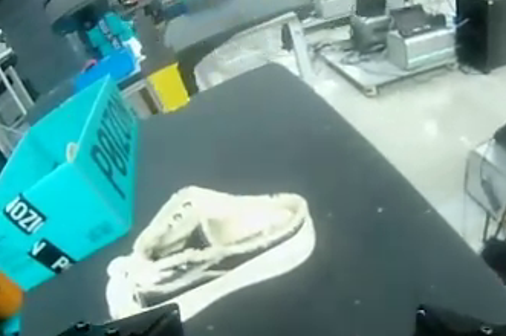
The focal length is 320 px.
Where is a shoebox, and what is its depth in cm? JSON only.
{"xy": [61, 196], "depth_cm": 37.2}
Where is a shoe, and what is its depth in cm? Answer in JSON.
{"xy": [211, 257], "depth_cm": 27.7}
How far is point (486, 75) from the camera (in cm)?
180.7
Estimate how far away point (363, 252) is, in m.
0.345
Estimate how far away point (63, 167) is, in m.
0.350
